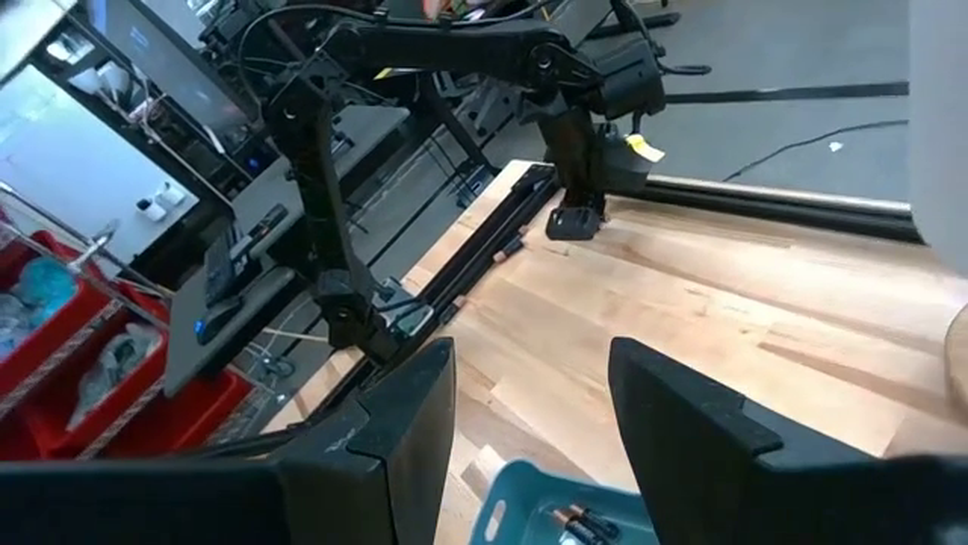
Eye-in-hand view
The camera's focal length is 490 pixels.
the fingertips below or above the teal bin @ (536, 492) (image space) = above
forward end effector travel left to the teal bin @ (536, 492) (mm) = 245
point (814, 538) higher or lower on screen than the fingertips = lower
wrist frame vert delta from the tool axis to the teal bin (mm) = down by 282
